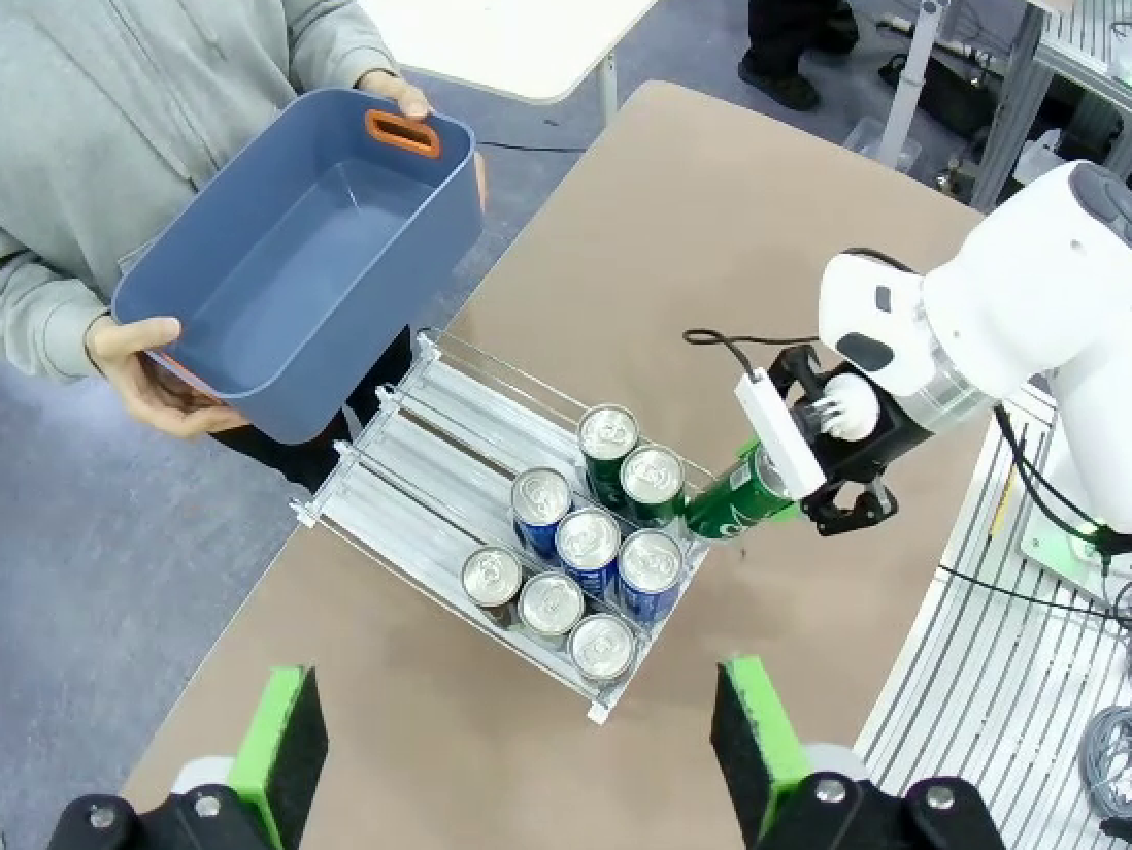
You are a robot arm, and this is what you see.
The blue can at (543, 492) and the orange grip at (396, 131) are 12.9 in apart.
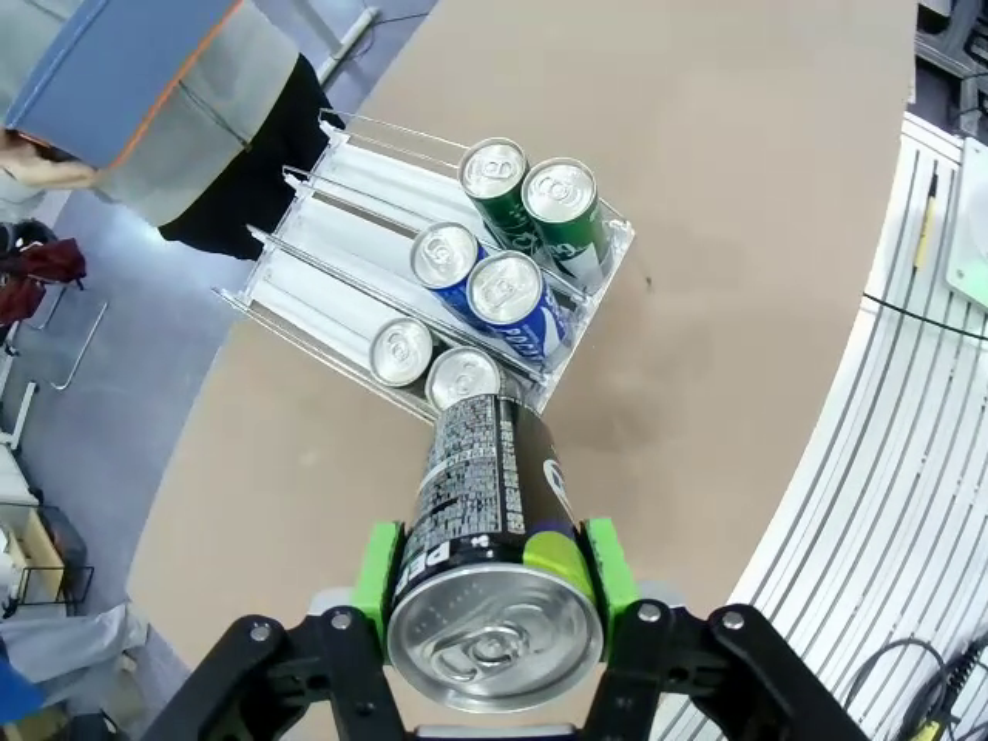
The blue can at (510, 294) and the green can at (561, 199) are 3.0 in apart.
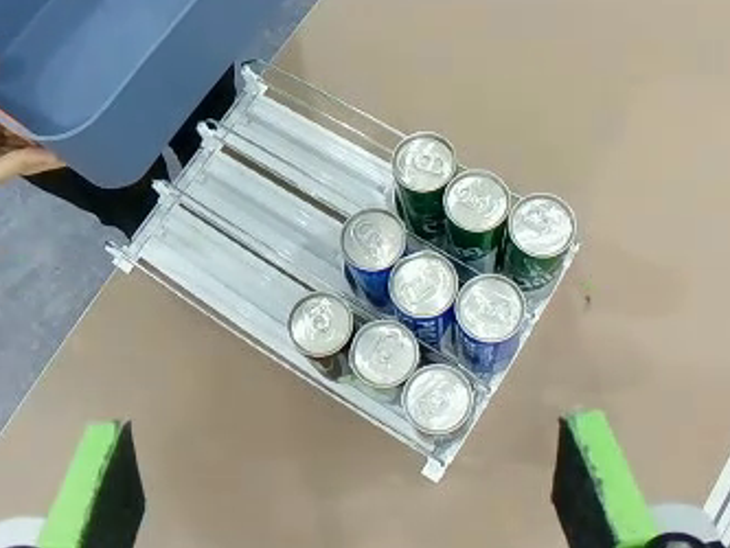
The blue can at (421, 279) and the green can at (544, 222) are 4.0 in apart.
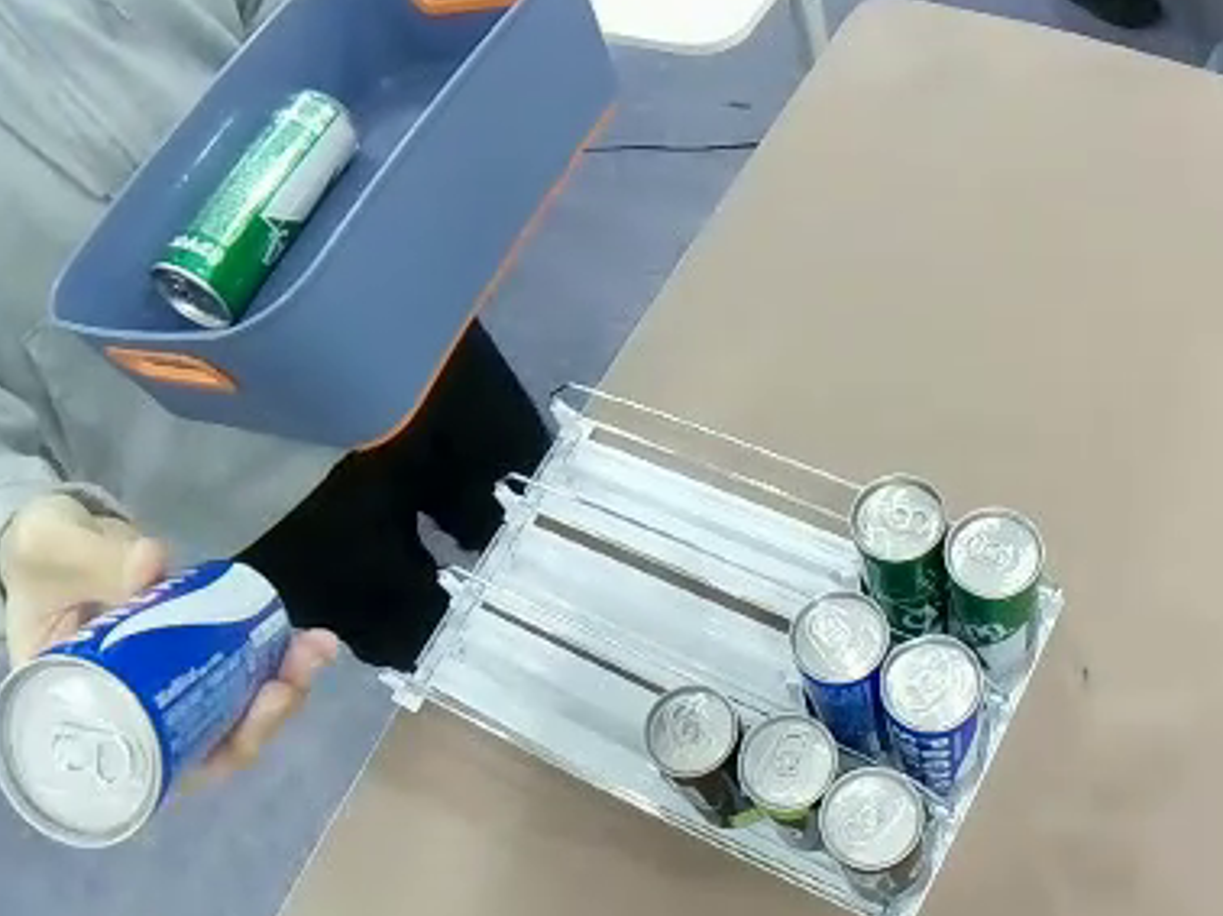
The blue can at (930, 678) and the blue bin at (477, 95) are 14.1 in apart.
